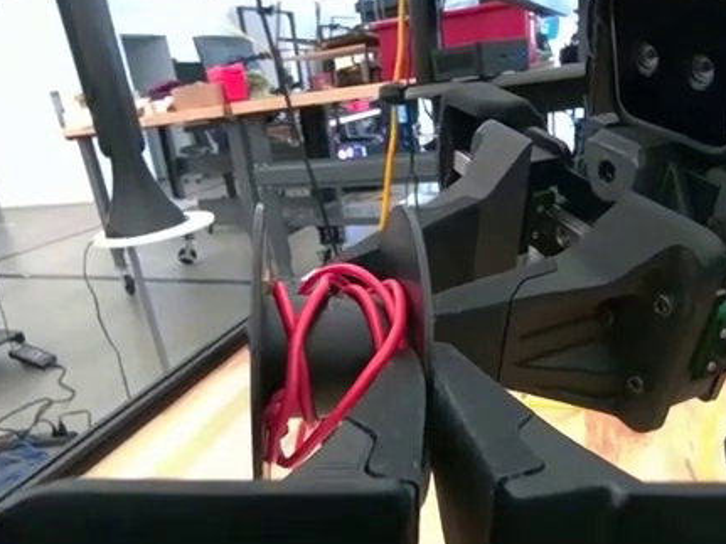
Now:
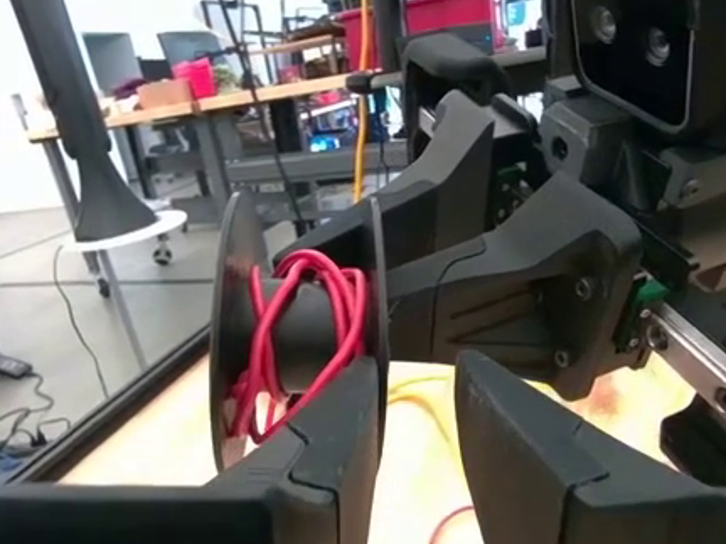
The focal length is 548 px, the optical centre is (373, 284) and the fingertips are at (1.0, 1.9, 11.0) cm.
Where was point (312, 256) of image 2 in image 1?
[347, 270]
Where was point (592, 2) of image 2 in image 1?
[634, 38]
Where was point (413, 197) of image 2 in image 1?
[454, 212]
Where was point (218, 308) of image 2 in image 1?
[256, 325]
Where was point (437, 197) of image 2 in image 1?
[479, 214]
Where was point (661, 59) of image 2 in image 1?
[704, 84]
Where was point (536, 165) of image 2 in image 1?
[572, 189]
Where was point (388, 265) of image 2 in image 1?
[435, 279]
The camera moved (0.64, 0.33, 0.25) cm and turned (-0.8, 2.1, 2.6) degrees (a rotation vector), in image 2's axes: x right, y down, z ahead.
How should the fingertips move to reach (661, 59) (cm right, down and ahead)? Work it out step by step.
Same point in image 1: (704, 84)
Lens distortion: small
Corrected for the turn = (704, 84) rotated by (0.8, -2.1, -2.6) degrees = (669, 65)
Shift in x = 669 - 661 = 8 px, too small to triangulate
Depth by eye: about 13.3 cm
Right of the camera = (x - centre x) * depth / focal length = (661 - 373) * 13.3 / 548 = 7.0 cm
Down from the camera = (y - centre y) * depth / focal length = (59 - 284) * 13.3 / 548 = -5.5 cm
From the fingertips = (right, down, depth) - fingertips = (7.0, -5.5, 13.3) - (1.0, 1.9, 11.0) = (6.0, -7.4, 2.3) cm
Is that point where the fingertips would close? no
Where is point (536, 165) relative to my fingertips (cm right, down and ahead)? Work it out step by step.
Same point in image 1: (572, 189)
Lens distortion: small
Corrected for the turn = (572, 189) rotated by (0.8, -2.1, -2.6) degrees = (545, 174)
Shift in x = 545 - 536 = 9 px, too small to triangulate
Depth by eye: about 17.6 cm
Right of the camera = (x - centre x) * depth / focal length = (536 - 373) * 17.6 / 548 = 5.2 cm
Down from the camera = (y - centre y) * depth / focal length = (165 - 284) * 17.6 / 548 = -3.8 cm
From the fingertips = (right, down, depth) - fingertips = (5.2, -3.8, 17.6) - (1.0, 1.9, 11.0) = (4.2, -5.7, 6.6) cm
Is that point where the fingertips would close? no
